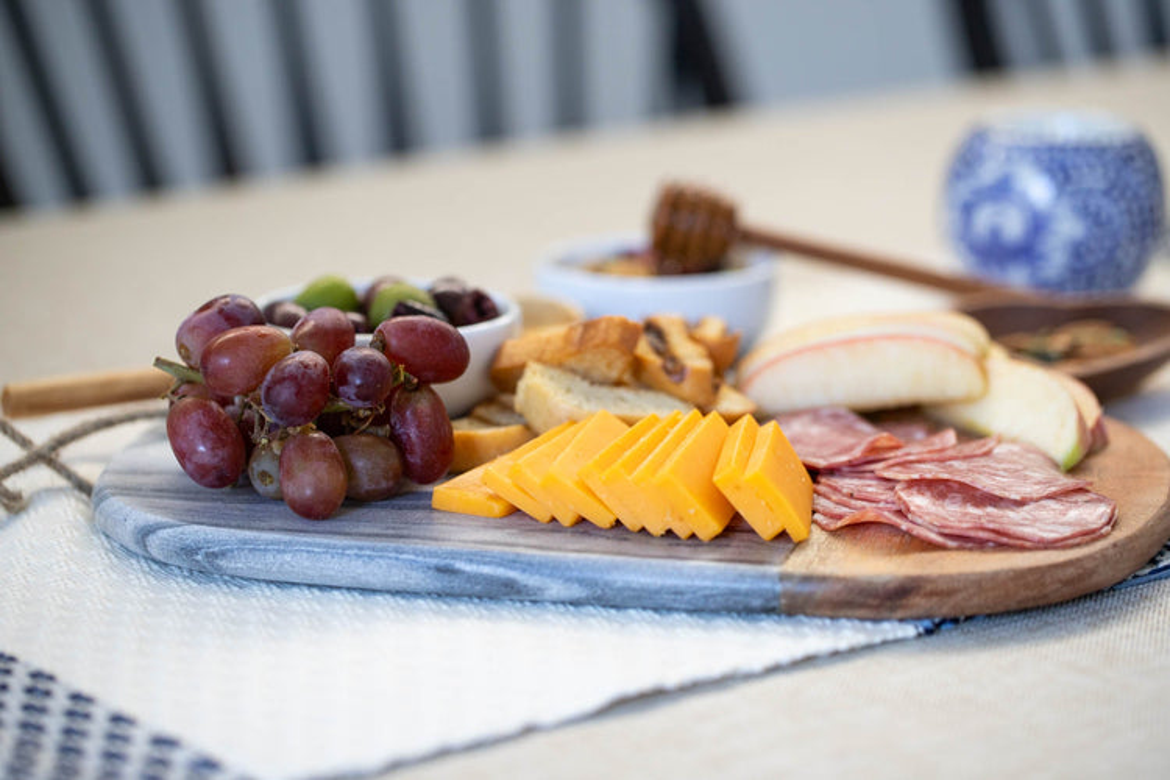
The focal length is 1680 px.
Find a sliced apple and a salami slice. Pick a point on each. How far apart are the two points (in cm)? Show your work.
Sliced apple: at (869, 362), depth ≈ 60.5 cm
Salami slice: at (1006, 514), depth ≈ 52.3 cm
Difference in the image plane ≈ 5.6 cm
Depth difference = 60.5 - 52.3 = 8.2 cm
Straight-line distance = √(difference in the image plane² + depth difference²) = √(5.6² + 8.2²) = 9.9 cm
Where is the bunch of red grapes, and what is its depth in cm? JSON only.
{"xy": [312, 404], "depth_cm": 52.3}
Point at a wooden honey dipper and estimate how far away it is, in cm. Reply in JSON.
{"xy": [716, 230], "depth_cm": 74.3}
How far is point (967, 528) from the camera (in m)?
0.513
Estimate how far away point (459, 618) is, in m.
0.504
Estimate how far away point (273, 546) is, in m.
0.521
